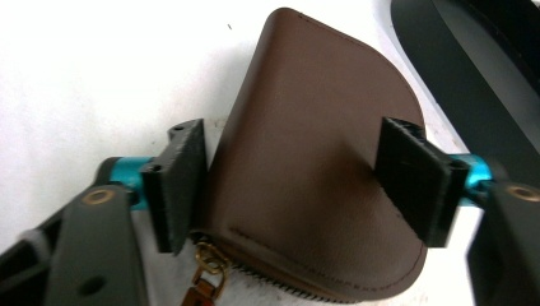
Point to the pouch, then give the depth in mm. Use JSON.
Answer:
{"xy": [306, 158], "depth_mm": 92}

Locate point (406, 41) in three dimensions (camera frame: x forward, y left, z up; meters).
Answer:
(0.190, -0.095, 0.077)

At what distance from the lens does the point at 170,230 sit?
0.067m

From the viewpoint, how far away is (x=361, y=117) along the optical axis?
102 mm

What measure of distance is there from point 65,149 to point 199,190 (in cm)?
4.8

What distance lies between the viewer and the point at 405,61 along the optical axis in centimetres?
18.8

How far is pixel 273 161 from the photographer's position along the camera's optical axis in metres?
0.087

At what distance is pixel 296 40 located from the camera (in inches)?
4.27

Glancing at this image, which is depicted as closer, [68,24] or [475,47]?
[68,24]

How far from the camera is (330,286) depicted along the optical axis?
0.079m

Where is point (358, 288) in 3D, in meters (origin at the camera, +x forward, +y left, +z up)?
(0.082, -0.026, -0.041)

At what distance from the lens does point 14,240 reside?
3.03 inches

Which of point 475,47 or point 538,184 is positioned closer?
point 538,184

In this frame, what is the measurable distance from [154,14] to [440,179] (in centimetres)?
13.2

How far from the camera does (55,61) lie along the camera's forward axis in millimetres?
102

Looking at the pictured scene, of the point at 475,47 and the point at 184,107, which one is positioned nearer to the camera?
the point at 184,107

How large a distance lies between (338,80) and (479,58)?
0.647 ft
